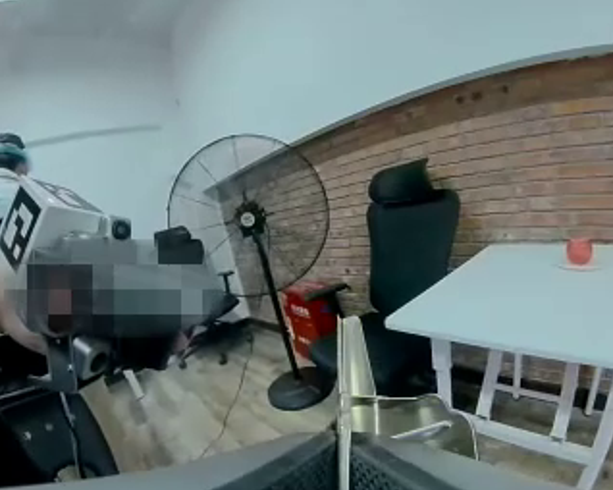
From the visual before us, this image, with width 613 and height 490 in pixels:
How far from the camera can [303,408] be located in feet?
4.870

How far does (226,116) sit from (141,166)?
3.466 feet

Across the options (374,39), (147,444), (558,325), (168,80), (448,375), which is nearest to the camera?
(558,325)

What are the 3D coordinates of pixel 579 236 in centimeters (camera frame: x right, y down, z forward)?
(102.8, -7.6, 85.0)

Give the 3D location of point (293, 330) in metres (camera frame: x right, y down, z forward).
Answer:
(-0.103, 0.652, 2.161)

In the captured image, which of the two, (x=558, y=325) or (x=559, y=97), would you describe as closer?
(x=558, y=325)

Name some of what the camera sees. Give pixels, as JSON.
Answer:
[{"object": "thin shiny metal utensil", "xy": [346, 384]}]

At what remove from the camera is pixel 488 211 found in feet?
3.679

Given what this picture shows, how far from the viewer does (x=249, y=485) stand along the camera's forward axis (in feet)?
0.199

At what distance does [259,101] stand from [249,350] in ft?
6.401

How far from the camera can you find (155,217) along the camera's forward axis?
2699mm

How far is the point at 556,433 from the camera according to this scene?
37.7 cm

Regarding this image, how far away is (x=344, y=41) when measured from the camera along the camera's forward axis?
4.358 feet

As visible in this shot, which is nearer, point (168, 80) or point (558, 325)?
point (558, 325)

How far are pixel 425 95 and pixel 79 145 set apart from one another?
9.191 feet

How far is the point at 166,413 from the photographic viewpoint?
1.689m

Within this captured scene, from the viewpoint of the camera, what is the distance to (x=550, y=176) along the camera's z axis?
2.975 feet

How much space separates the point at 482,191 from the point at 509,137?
9.82 inches
